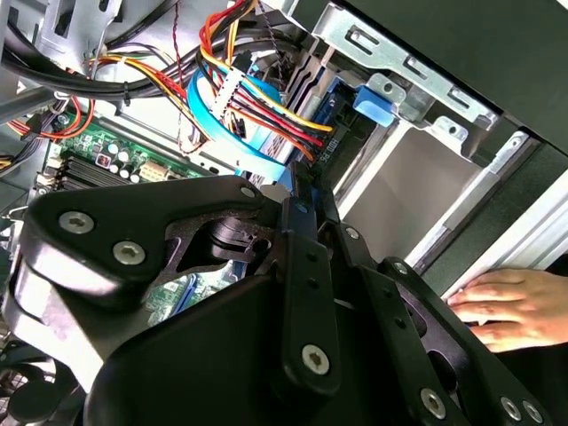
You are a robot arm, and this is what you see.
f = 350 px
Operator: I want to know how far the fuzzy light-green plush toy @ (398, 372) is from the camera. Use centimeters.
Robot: No fuzzy light-green plush toy in view.
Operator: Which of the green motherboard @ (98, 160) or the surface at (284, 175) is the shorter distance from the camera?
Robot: The surface at (284, 175).
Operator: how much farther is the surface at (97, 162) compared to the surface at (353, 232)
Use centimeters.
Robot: 16 centimetres.
